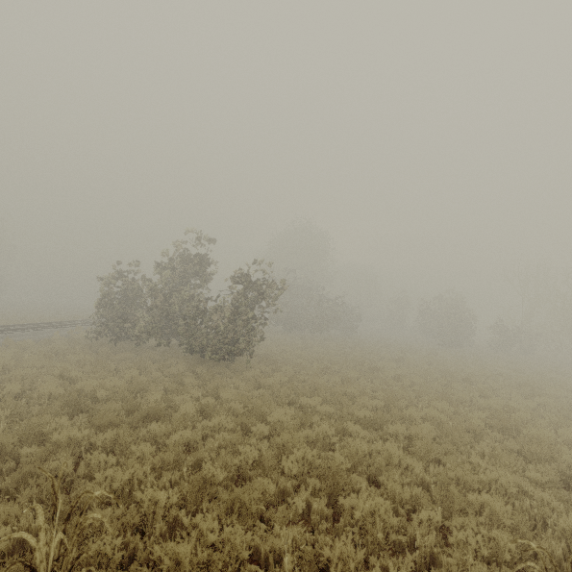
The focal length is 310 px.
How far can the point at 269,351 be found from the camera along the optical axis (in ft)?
67.9

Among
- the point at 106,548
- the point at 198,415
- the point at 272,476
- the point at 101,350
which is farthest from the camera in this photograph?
the point at 101,350

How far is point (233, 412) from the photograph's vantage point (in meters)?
9.60

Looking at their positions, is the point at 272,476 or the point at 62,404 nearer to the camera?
the point at 272,476

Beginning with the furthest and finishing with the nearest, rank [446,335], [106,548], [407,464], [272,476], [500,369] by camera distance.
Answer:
[446,335] > [500,369] > [407,464] > [272,476] > [106,548]

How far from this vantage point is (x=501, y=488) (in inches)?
235

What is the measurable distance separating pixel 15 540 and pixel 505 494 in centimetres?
831

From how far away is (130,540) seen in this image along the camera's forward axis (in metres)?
4.24

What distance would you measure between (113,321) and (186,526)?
52.8 feet

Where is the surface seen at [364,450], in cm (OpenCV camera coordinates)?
(182, 377, 706)

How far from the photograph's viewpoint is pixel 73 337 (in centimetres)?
1907

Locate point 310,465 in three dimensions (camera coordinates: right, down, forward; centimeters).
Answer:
(58, 409, 706)

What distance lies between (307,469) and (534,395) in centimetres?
1293

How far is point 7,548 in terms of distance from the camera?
411 cm

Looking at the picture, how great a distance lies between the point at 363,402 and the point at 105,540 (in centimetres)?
831

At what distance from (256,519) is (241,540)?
93cm

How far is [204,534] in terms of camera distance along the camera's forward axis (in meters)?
4.26

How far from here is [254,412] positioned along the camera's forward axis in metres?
9.08

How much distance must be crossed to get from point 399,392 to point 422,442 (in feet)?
16.4

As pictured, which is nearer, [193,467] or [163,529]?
[163,529]

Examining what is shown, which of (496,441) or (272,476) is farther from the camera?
(496,441)
